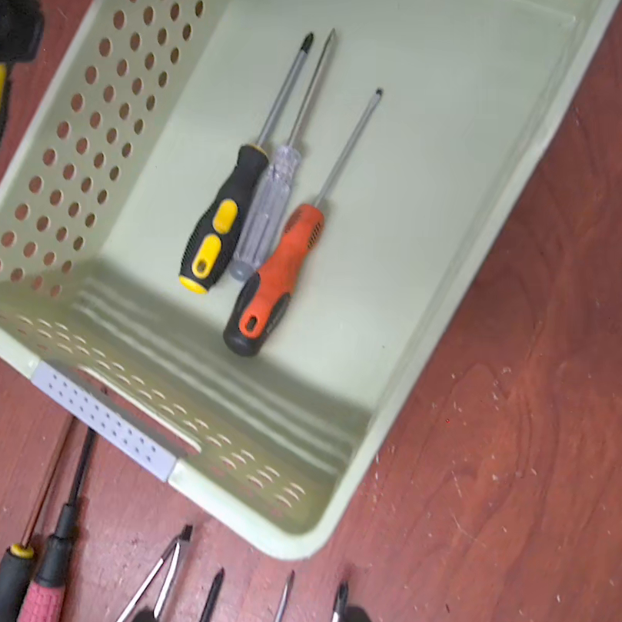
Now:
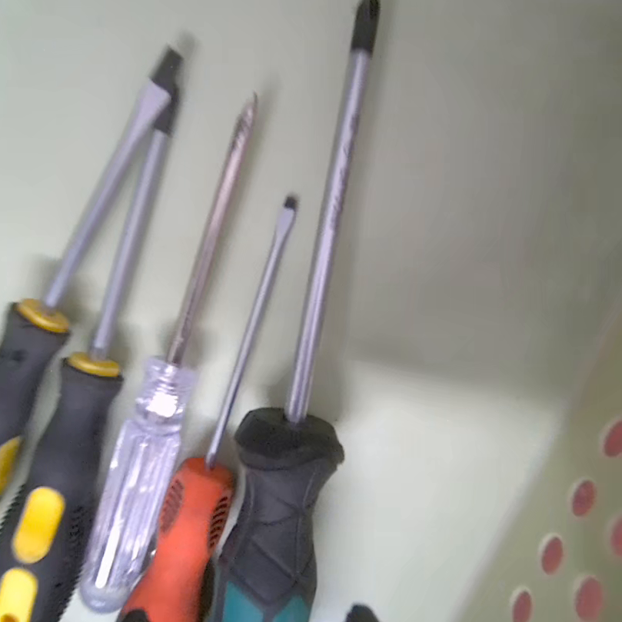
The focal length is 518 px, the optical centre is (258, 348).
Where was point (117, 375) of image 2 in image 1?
[266, 157]
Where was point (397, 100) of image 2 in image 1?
[424, 43]
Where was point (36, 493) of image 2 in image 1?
[224, 201]
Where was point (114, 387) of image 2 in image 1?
[265, 162]
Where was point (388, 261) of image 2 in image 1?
[414, 113]
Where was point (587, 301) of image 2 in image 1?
[514, 132]
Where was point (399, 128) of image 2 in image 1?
[423, 55]
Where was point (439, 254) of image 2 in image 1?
[440, 110]
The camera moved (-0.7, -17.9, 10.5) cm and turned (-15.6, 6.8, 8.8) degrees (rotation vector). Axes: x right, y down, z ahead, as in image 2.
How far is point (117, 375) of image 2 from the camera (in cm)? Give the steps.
In image 1: (266, 157)
Lens distortion: small, but non-square pixels can throw off triangulation
Depth by eye ≈ 15.3 cm
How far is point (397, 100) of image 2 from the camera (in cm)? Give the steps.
In image 1: (424, 43)
Lens distortion: small, but non-square pixels can throw off triangulation
Depth by eye ≈ 13.4 cm
